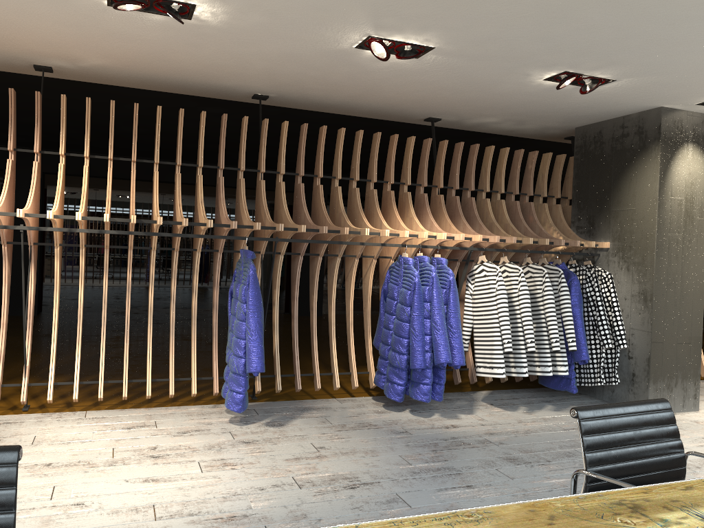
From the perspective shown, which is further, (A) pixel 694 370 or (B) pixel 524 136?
(B) pixel 524 136

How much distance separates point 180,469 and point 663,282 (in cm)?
440

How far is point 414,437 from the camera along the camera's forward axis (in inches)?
178

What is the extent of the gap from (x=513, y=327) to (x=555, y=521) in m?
4.15

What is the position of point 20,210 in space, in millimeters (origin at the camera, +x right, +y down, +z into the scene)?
(-2252, -291, 4146)

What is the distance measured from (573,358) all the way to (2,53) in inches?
214

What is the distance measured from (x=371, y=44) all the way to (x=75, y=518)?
3322 mm

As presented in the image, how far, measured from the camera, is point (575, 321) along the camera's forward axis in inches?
220

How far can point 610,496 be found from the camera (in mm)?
1611

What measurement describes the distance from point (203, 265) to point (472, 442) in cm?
855

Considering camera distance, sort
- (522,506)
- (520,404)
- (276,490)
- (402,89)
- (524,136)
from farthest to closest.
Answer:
(524,136)
(520,404)
(402,89)
(276,490)
(522,506)

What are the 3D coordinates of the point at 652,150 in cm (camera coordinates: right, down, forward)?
(274, -93, 555)

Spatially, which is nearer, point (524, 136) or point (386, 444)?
point (386, 444)

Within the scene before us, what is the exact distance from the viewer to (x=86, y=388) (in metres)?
5.63

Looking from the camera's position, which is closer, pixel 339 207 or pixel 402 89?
pixel 402 89

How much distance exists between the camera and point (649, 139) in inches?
220

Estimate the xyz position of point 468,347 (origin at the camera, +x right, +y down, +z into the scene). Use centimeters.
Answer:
(110, 89, 575)

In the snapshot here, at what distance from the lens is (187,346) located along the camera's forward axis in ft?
26.7

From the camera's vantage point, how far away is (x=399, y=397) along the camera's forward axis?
5.19m

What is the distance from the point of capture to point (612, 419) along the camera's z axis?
7.02 feet

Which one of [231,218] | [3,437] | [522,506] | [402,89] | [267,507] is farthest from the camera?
[231,218]

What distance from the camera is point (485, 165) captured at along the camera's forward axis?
6.38 metres

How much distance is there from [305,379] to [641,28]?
443 cm
